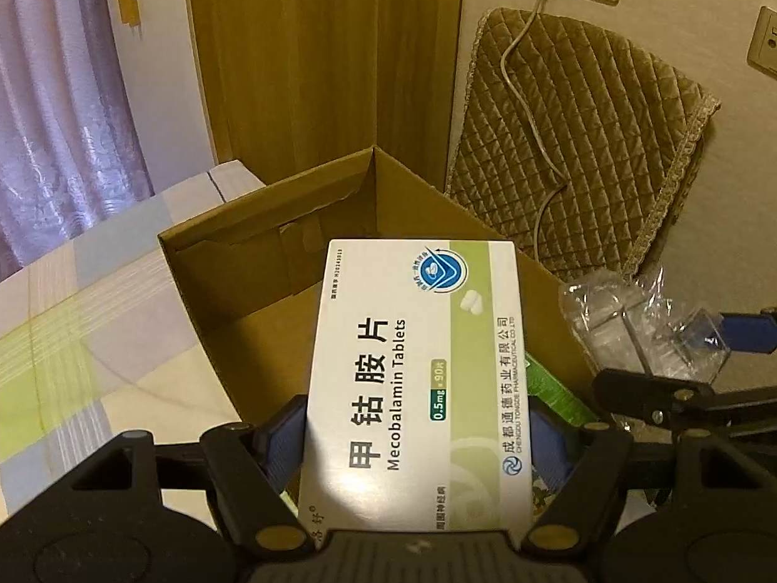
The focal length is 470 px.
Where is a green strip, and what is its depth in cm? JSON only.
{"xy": [474, 497], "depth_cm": 12.5}
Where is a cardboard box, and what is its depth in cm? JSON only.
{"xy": [244, 262], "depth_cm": 39.2}
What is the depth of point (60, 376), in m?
0.363
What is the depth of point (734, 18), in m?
0.437
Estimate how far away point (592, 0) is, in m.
0.581
